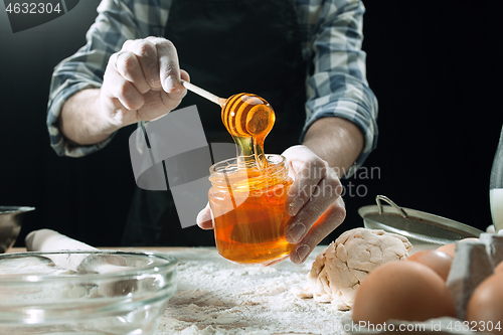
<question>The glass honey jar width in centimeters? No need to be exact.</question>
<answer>In reality, the glass honey jar is 6 centimeters wide.</answer>
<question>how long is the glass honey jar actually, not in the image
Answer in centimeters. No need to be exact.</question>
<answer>The object referred to as the glass honey jar is roughly 9 centimeters long.</answer>
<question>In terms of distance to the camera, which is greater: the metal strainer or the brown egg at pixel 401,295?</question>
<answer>As for the metal strainer and the brown egg at pixel 401,295, the farther away is the metal strainer.</answer>
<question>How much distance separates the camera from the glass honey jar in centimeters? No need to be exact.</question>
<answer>The distance from the camera to the glass honey jar comes out to 44 centimeters.</answer>
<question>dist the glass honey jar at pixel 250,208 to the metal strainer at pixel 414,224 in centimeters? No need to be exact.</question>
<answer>Going straight from the glass honey jar at pixel 250,208 to the metal strainer at pixel 414,224 covers 28 centimeters.</answer>
